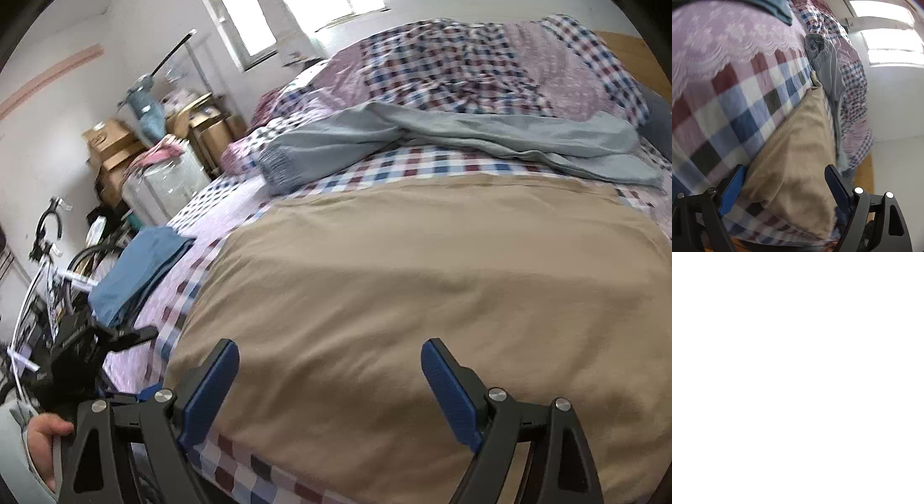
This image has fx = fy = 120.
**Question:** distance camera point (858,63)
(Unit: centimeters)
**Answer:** Point (858,63) sits about 82.0 centimetres away.

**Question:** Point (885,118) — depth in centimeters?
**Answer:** I'd say 137.0 centimetres.

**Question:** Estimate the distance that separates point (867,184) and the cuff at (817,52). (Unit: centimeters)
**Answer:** That's roughly 142.7 centimetres.

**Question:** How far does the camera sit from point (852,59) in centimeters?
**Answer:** That's 77.4 centimetres.

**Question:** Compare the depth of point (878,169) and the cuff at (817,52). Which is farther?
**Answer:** Point (878,169).

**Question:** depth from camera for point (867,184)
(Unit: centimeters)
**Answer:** 112.0 centimetres, roughly.

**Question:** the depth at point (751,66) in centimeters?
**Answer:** It's about 10.0 centimetres away.

